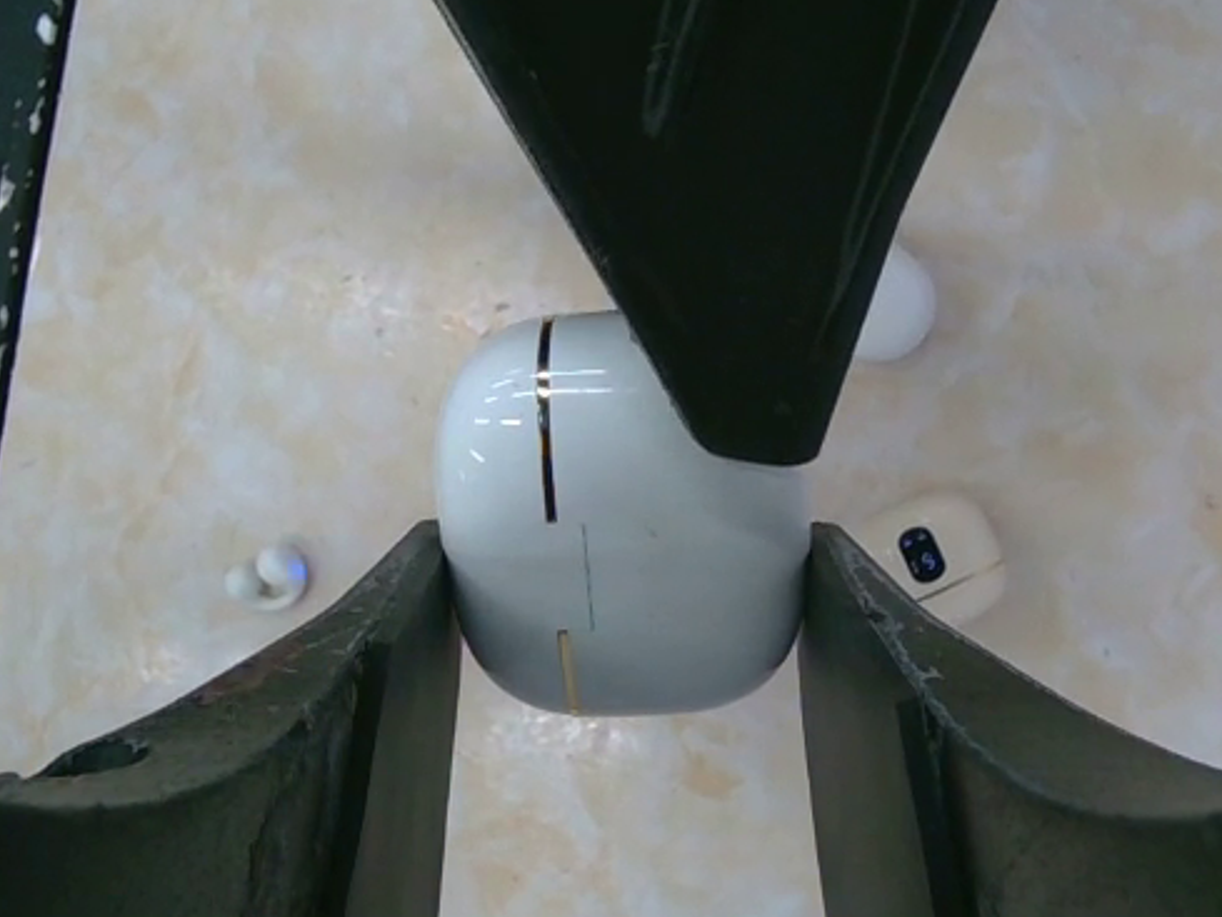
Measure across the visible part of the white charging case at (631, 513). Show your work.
Physical size ≈ 4.4 cm
Edge pixels: (438, 513), (810, 513)
Size in the image = 810 - 438 = 372 px
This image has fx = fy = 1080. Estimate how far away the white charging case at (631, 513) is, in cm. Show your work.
Distance from the camera = focal length × physical size / size in the image = 1080 × 4.4 / 372 = 12.8 cm
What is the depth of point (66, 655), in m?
0.395
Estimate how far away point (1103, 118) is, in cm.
38.6
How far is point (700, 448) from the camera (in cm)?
12.1
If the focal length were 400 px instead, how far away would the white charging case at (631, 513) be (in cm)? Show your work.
Distance from the camera = focal length × physical size / size in the image = 400 × 4.4 / 372 = 4.7 cm
